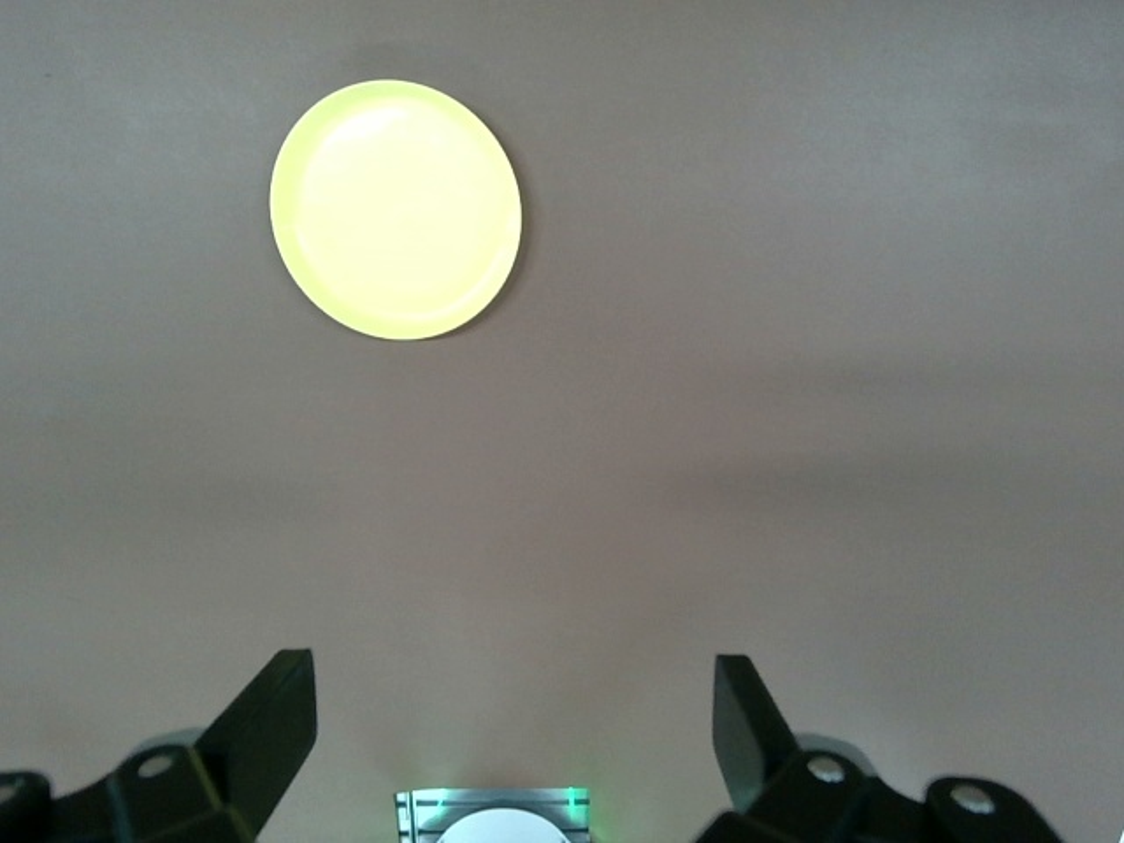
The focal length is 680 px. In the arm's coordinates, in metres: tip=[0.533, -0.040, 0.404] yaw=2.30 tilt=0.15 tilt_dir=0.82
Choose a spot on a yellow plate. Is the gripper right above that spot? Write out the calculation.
Yellow plate: pixel (396, 211)
Going straight down, the gripper lands at: (541, 366)
Gap right in the image ~ -0.107 m
Gap up in the image ~ 0.121 m
Image right, in the arm's axes = (cos(yaw), sin(yaw)) = (cos(2.30), sin(2.30)) = (-0.666, 0.746)
Image up, in the arm's axes = (-sin(yaw), cos(yaw)) = (-0.746, -0.666)
Move = gap right * image right + gap up * image up = -0.107 * (-0.666, 0.746) + 0.121 * (-0.746, -0.666) = (-0.019, -0.160) m
New position = tip + move = (0.533, -0.040) + (-0.019, -0.160) = (0.514, -0.200) m
Distance to move = sqrt((-0.019)**2 + (-0.160)**2) = 0.161 m
Lined up (within 0.02 m)? 0.161 >= 0.02, so no
